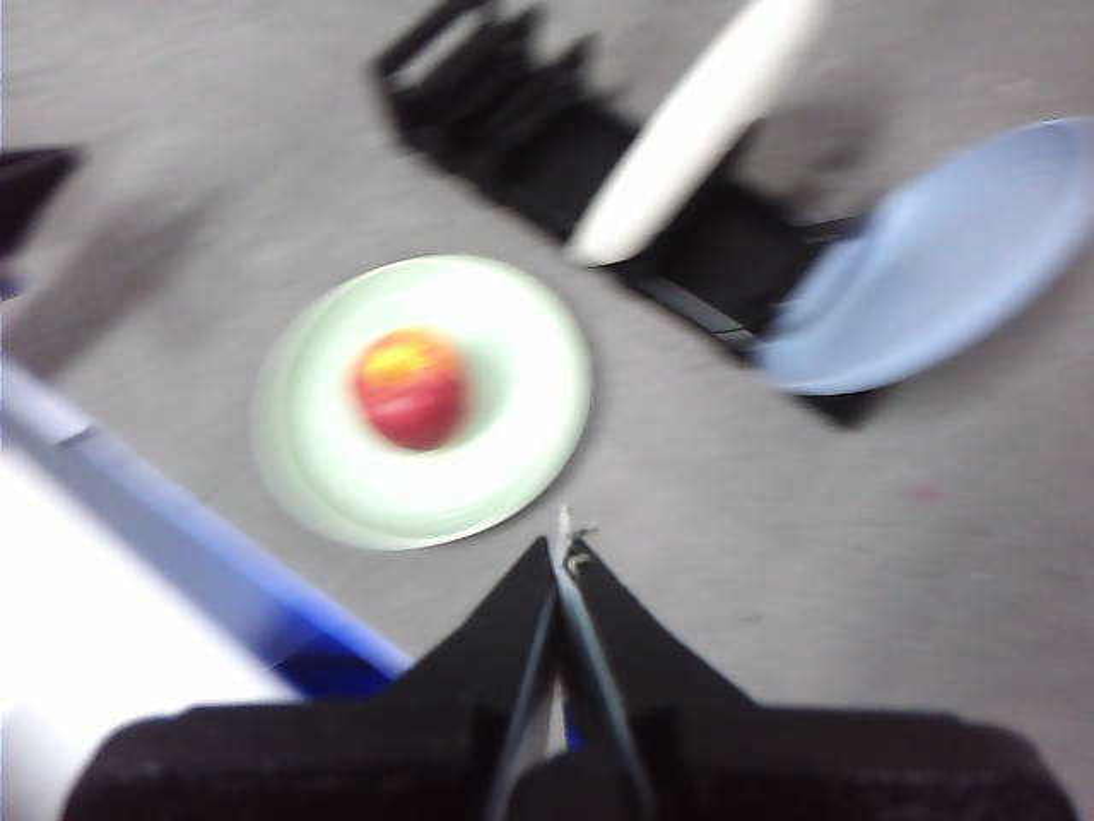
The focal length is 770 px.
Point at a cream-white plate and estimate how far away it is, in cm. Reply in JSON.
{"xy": [693, 129], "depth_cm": 37.3}
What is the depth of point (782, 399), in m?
0.502
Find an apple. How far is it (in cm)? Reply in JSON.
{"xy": [412, 387], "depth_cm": 44.3}
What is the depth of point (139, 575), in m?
0.472
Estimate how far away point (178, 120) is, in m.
0.613
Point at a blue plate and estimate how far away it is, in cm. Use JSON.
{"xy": [958, 257], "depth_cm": 43.7}
